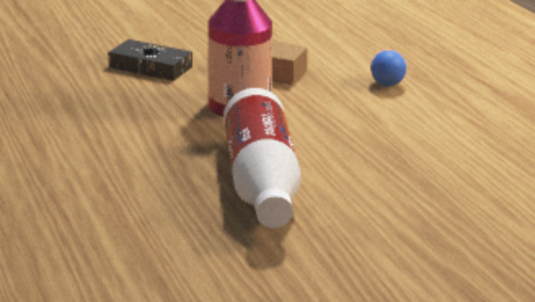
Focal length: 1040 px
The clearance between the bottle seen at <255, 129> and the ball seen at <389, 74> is 163 mm.
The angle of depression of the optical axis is 28 deg.
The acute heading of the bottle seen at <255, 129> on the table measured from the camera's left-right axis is 84 deg.
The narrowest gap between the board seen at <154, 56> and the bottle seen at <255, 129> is 157 mm.
